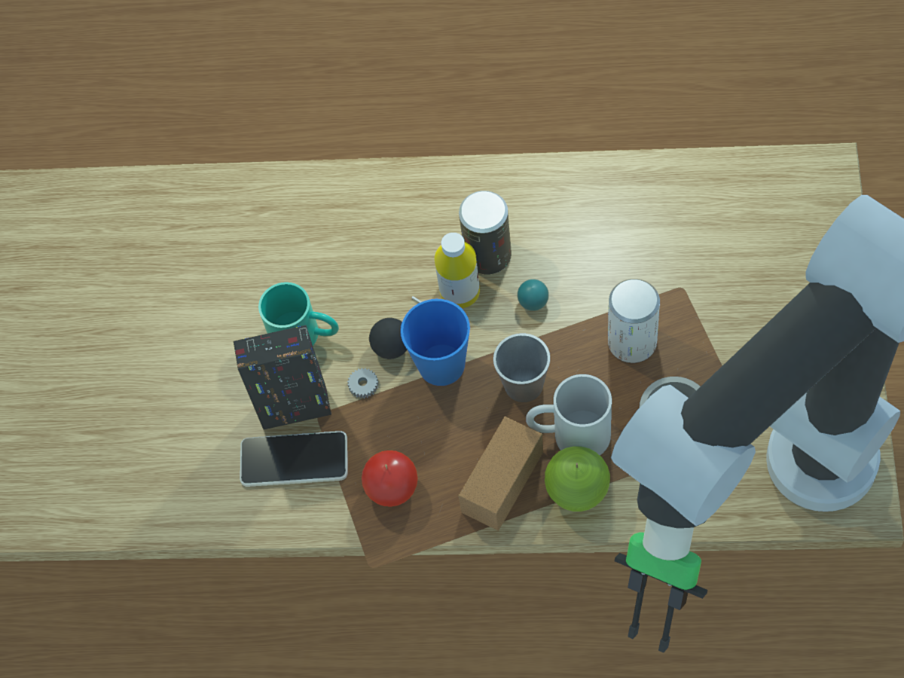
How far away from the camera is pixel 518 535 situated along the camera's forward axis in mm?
2159

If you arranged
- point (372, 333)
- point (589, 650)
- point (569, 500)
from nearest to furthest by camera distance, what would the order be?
point (569, 500) → point (372, 333) → point (589, 650)

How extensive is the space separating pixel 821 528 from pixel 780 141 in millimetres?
1275

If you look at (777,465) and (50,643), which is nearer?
(777,465)

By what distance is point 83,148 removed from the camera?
10.986ft

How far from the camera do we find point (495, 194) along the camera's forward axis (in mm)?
2255

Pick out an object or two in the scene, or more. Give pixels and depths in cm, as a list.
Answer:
- cup (437,340): 228.0 cm
- can (487,230): 223.3 cm

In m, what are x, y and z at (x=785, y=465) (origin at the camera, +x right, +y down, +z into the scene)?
(0.425, 0.162, 2.138)

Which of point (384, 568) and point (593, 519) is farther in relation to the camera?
point (384, 568)

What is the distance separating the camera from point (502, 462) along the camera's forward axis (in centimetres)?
214.2

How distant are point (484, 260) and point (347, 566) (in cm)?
81.4

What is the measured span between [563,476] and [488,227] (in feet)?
1.164

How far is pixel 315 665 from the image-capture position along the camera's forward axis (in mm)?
2823

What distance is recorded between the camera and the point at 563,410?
2.202 m

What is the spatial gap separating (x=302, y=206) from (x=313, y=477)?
0.429 meters

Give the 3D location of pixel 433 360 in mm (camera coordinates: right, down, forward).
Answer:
(-24, 28, 2168)

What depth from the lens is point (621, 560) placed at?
1.944 m

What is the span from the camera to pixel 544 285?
2286 millimetres
